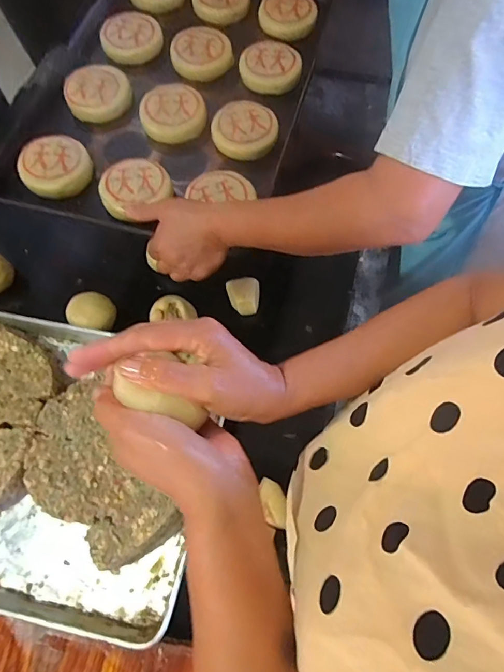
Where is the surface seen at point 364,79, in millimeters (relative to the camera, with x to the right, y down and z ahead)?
(268, -594, 994)

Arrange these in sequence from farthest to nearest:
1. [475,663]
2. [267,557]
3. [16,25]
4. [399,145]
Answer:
[16,25] > [399,145] > [267,557] > [475,663]

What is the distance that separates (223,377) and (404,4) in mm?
595

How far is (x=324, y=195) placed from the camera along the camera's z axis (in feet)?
1.462

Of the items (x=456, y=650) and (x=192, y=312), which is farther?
(x=192, y=312)

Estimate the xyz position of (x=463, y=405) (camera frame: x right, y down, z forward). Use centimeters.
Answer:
(12.1, 4.0, 22.6)

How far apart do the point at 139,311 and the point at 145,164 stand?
259 mm

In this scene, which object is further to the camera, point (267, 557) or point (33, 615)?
point (33, 615)

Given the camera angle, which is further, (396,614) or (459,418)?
(459,418)

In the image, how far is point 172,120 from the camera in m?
0.658

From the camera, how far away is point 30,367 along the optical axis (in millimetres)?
681

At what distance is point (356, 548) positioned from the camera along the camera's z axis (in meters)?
0.232

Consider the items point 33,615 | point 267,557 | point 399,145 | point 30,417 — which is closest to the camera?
point 267,557

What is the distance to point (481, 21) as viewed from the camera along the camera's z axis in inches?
13.48

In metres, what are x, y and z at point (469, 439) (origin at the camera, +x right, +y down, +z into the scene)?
(0.121, 0.058, 0.218)

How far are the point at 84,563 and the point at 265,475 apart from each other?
0.283 metres

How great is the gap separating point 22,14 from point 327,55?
789mm

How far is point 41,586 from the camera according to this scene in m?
0.580

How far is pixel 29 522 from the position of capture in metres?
0.627

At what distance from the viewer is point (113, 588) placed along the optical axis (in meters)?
0.566

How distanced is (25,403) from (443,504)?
622 millimetres

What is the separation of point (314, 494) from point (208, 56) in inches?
27.80

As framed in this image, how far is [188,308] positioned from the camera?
70.6 centimetres
